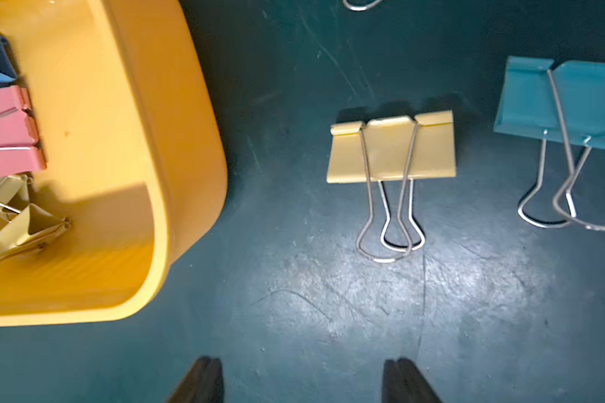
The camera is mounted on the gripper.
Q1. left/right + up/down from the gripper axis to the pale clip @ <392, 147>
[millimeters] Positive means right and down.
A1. [+40, -25]

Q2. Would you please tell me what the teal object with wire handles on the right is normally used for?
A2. Holding sheets of paper together

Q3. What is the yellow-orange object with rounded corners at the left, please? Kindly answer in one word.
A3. Container

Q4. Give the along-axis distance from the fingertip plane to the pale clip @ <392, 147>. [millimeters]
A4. 81

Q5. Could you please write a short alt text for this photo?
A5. Colourful binder clips lie on a scratched dark green surface beside a yellow container holding more of them.

